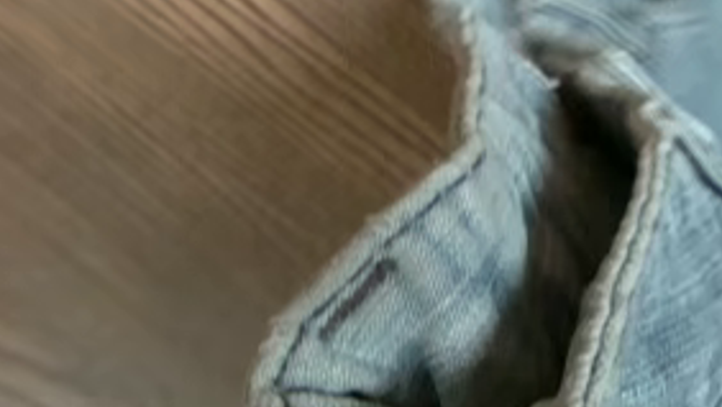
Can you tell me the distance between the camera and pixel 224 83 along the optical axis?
344 mm

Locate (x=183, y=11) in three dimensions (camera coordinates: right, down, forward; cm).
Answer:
(-6.8, -7.5, 34.4)

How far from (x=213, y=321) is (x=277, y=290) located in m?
0.027

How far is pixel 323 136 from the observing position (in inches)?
13.55

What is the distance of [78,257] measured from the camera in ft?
1.119

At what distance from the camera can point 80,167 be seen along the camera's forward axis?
13.45 inches

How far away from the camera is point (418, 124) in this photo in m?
0.345

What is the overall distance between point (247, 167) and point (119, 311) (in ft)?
0.240

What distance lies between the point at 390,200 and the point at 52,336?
0.138 metres

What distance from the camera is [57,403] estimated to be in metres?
0.340

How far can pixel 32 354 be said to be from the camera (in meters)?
0.340

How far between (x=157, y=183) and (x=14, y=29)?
0.078m

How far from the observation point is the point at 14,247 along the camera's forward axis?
34.1cm

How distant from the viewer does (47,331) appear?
0.340m

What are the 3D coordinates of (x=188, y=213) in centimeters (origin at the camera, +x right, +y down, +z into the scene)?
(-6.5, 0.4, 34.2)

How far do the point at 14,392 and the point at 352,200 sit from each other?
0.476 ft

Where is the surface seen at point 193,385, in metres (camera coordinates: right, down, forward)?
(-0.063, 0.071, 0.341)

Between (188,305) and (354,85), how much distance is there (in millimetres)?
109
